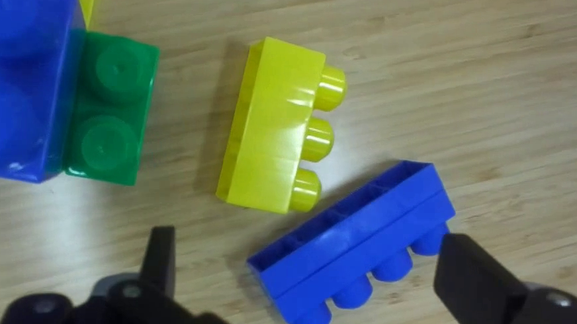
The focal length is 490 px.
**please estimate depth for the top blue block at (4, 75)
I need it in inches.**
6.1

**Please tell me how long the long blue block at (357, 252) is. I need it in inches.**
4.8

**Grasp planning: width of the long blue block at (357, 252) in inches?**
2.2

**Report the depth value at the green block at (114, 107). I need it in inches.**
8.1

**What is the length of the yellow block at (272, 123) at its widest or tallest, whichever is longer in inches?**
3.6

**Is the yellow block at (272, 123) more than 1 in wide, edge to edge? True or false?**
true

